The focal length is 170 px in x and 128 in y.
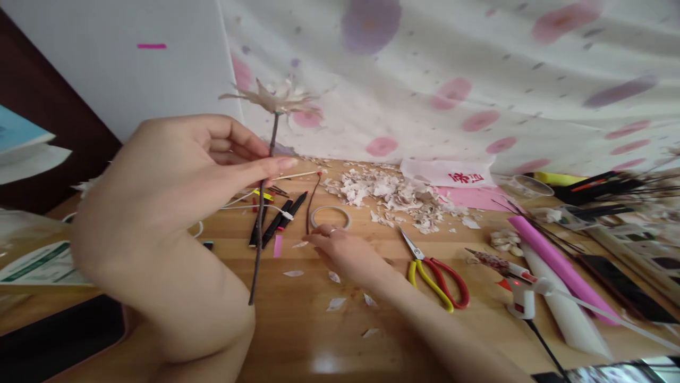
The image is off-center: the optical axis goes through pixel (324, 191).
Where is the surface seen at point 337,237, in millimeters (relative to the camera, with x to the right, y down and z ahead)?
(19, 89, 244)

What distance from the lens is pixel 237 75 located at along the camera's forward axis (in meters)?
0.338

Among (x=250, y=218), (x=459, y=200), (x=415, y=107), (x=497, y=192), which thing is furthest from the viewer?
(x=497, y=192)

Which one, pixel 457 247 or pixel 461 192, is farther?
pixel 461 192

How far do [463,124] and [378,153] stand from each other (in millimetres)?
236

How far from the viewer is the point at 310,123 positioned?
17.26 inches

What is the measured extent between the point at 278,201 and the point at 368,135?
0.346 metres

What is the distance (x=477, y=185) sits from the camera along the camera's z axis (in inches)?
21.17

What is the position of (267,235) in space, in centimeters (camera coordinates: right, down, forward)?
(-10.9, 10.9, 31.8)

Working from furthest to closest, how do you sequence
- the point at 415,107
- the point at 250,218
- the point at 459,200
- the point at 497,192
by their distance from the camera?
the point at 497,192 → the point at 459,200 → the point at 415,107 → the point at 250,218

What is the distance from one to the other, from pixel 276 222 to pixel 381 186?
0.961 ft

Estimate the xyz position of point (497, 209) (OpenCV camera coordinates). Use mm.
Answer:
(526, 68, 510)

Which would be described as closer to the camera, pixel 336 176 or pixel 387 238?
pixel 387 238

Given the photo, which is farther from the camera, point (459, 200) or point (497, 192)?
point (497, 192)

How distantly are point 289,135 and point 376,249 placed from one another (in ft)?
1.433

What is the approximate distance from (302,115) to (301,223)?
348 millimetres

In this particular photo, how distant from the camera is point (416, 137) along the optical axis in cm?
50.0

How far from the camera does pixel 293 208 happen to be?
14.84 inches

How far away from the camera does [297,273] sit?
0.942ft

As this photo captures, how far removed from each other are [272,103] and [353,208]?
1.128 feet

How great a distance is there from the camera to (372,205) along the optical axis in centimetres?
43.2

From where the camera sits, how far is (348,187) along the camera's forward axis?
0.436m

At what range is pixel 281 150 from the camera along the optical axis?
0.515 m
